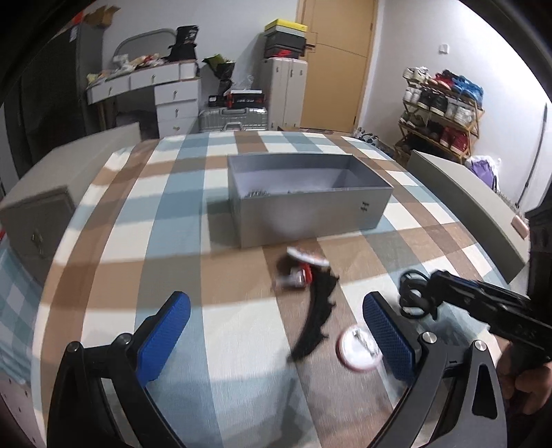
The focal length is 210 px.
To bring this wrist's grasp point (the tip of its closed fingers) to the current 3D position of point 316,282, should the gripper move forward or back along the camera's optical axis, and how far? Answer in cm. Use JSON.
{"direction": "forward", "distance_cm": 5.6}

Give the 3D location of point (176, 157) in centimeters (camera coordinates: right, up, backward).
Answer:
(-20.2, 15.9, -37.6)

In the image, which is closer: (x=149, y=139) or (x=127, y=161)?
(x=127, y=161)

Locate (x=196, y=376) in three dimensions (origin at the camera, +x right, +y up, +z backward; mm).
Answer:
(-58, -102, -122)

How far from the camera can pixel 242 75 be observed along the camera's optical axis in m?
1.559

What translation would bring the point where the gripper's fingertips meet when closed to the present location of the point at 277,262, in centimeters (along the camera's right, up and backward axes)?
(0.1, 0.9, -7.9)

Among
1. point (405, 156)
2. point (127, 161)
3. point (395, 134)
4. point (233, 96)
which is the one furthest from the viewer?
point (395, 134)

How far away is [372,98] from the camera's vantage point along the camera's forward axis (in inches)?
73.51

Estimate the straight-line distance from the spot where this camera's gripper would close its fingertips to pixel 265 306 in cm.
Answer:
5.0

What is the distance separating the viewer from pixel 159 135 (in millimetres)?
1379

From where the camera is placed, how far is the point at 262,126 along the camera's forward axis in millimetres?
1340

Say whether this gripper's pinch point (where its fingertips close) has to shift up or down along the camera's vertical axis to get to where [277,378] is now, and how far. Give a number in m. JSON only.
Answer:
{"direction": "down", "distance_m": 0.068}

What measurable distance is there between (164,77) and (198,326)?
1678 millimetres

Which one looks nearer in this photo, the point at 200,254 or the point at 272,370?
the point at 272,370

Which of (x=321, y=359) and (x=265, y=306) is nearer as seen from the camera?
(x=321, y=359)

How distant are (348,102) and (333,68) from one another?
45.1cm

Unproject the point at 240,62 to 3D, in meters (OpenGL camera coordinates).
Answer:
(-0.329, 1.608, -1.459)

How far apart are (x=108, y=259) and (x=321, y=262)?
9.01 inches

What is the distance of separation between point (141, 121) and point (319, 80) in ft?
5.838

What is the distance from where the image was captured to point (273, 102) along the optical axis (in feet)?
4.594

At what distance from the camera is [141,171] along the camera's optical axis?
328 millimetres

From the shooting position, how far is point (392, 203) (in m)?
0.321

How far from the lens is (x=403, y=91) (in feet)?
4.681

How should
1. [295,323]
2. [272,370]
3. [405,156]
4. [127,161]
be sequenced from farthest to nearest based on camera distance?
[405,156]
[127,161]
[295,323]
[272,370]

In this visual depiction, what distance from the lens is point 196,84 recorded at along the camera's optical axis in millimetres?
1196

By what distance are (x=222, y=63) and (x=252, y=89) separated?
0.440 m

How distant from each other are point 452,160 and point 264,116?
1.390 m
